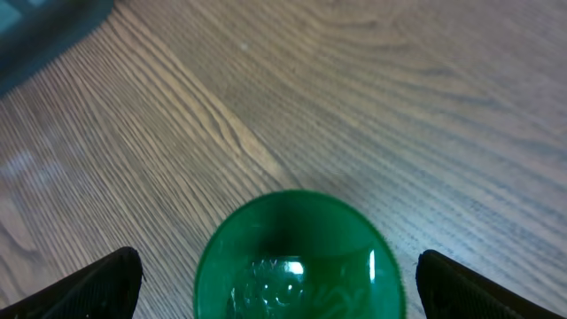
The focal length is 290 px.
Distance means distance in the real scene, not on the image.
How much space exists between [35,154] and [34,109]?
0.042 metres

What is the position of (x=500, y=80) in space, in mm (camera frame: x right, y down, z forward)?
(140, -49, 180)

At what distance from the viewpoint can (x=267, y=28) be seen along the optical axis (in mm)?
217

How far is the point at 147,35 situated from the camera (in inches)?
9.14

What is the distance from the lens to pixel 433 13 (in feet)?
0.661

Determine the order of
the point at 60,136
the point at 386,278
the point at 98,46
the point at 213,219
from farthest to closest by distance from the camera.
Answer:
the point at 98,46
the point at 60,136
the point at 213,219
the point at 386,278

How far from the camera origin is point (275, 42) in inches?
8.36

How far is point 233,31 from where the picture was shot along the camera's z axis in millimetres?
220

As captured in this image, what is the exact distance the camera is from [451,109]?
0.180 m

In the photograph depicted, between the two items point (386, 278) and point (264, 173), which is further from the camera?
point (264, 173)

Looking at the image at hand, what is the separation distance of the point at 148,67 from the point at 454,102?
0.218m

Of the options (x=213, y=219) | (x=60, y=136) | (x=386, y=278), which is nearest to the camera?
(x=386, y=278)

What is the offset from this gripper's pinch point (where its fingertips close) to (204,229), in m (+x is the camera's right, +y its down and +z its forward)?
(-0.048, 0.010, 0.086)

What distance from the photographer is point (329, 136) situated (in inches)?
7.32

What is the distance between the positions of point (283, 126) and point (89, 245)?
0.489 ft

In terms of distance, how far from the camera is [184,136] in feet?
0.656

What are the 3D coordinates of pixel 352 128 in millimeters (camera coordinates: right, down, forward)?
(46, -19, 186)

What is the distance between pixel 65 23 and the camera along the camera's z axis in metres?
0.225

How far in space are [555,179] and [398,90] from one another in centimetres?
10.0

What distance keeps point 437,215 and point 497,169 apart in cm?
4.5

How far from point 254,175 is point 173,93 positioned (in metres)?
0.089

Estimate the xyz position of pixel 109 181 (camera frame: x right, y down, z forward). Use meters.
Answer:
(-0.119, 0.016, 0.198)

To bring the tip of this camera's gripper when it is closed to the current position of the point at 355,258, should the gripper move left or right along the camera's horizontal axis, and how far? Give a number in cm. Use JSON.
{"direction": "right", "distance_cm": 2.3}

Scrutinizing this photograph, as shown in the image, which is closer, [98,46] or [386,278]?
[386,278]

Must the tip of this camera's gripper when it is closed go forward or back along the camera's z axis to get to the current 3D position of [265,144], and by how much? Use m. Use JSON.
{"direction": "forward", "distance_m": 0.096}

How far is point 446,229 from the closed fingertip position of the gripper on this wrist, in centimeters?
11.4
